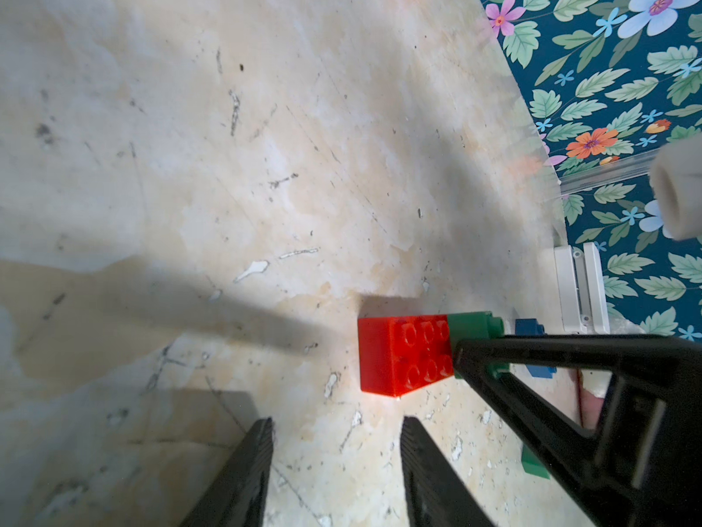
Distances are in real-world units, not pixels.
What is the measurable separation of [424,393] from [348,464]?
0.220ft

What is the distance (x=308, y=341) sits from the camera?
119mm

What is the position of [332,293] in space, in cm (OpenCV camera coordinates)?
(-0.9, 1.3, 13.2)

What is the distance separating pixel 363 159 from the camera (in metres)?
0.164

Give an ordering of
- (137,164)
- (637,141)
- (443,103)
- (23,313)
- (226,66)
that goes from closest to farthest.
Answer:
(23,313) → (137,164) → (226,66) → (443,103) → (637,141)

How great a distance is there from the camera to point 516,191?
16.19 inches

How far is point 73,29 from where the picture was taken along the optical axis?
77 mm

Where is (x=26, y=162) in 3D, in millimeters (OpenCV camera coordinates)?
(-77, -22, 67)

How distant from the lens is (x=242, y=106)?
0.369 feet

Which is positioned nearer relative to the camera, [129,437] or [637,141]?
[129,437]

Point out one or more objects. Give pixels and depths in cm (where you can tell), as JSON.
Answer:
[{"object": "red brick", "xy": [405, 356], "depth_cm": 12.9}, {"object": "blue brick", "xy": [530, 328]}]

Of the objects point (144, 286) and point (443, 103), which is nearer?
point (144, 286)

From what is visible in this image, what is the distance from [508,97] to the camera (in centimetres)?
46.4

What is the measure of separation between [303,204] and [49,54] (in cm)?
8.3

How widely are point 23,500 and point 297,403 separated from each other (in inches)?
2.79

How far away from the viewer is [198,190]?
0.095 meters

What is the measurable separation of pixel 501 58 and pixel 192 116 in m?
0.530

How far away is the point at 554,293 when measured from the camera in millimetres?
500
